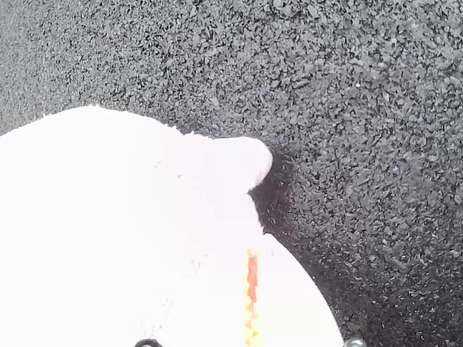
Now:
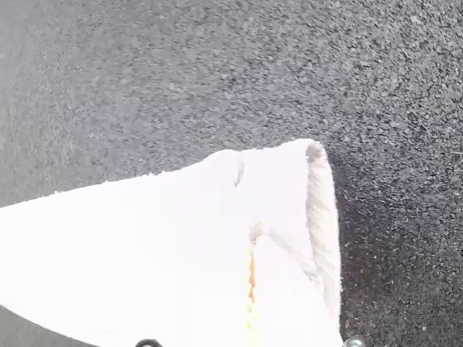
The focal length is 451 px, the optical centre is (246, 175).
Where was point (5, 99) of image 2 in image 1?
out of view
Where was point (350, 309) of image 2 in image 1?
out of view
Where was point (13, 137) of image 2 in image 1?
out of view
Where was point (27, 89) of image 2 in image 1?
out of view
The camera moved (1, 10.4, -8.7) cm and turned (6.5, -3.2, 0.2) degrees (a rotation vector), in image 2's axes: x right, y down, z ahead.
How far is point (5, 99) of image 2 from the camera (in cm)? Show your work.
Same point in image 1: out of view, so can't triangulate
Depth by eye ≈ 36.2 cm
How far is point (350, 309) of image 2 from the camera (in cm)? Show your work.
Same point in image 1: out of view, so can't triangulate
Depth by eye ≈ 16.6 cm
